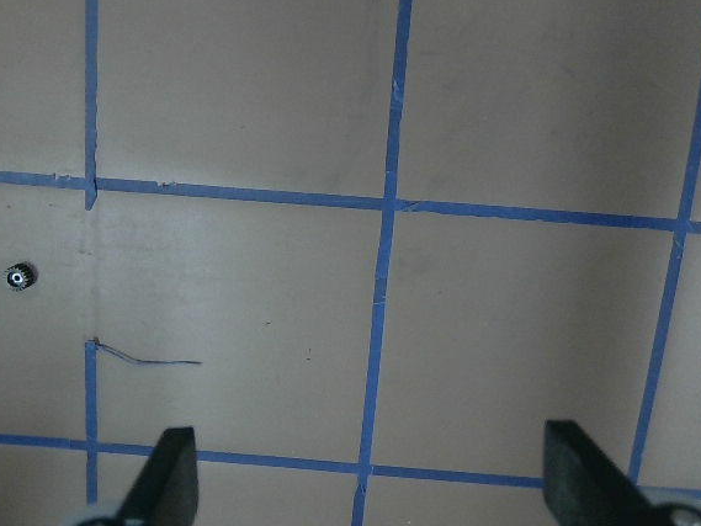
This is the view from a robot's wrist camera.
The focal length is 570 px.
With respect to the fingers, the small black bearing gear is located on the left.
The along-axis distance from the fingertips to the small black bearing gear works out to 0.318 meters.
